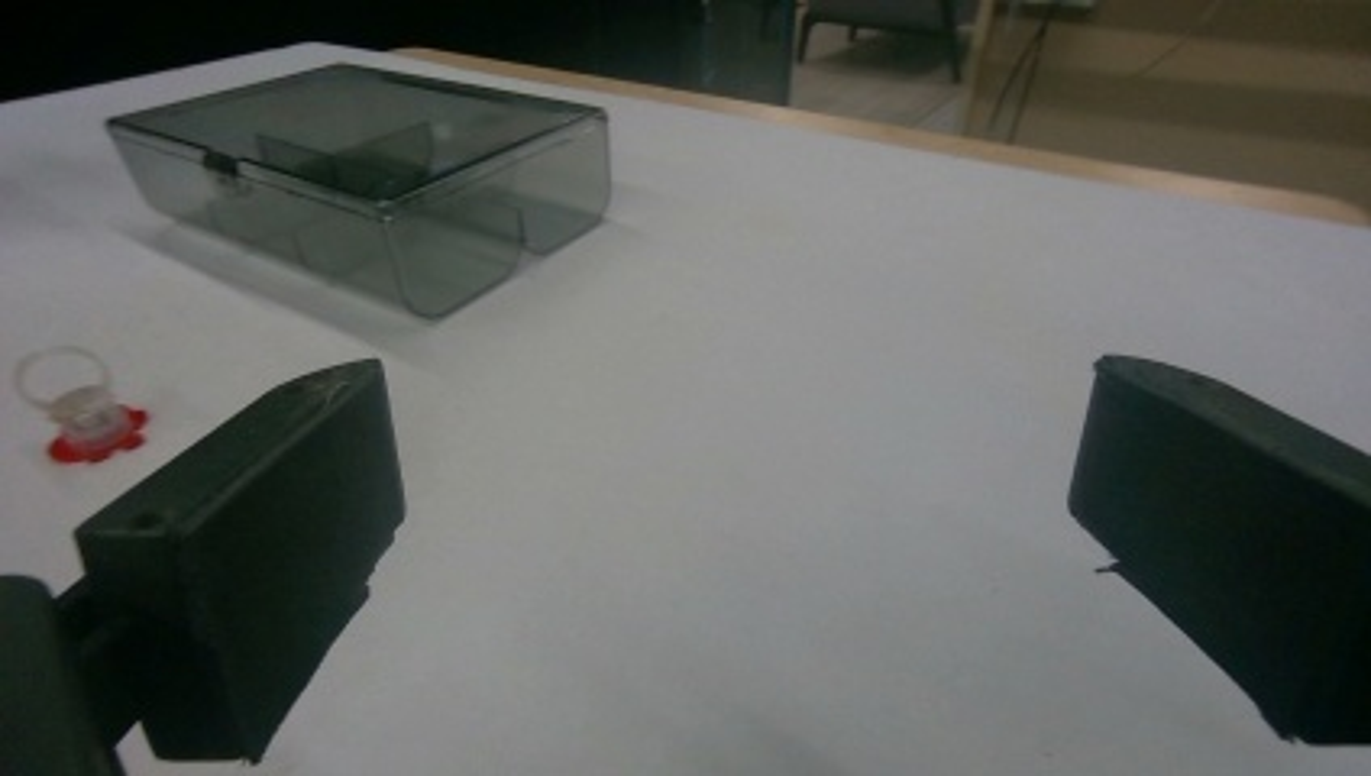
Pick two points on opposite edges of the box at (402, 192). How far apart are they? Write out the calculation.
Actual size ≈ 21.0 cm
Opposite edges: (114, 142), (592, 226)
Size in the image = sqrt((592 - 114)^2 + (226 - 142)^2) = 485 px
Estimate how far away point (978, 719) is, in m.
0.138
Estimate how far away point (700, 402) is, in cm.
22.2
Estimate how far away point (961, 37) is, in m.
3.093
